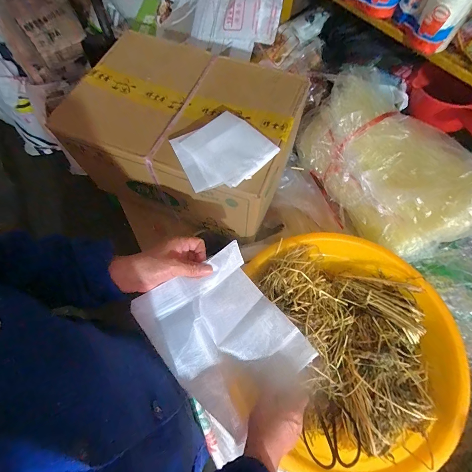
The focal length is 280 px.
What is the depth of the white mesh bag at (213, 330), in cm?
44.1
